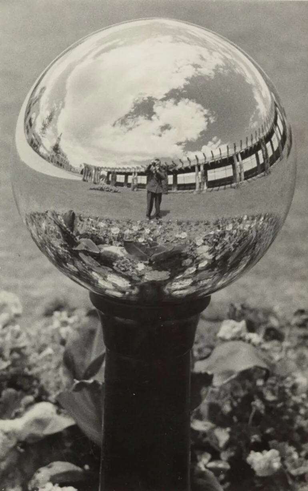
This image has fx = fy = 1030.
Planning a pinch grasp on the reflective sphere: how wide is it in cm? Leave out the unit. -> 30.0
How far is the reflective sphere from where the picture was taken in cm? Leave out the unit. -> 103.5
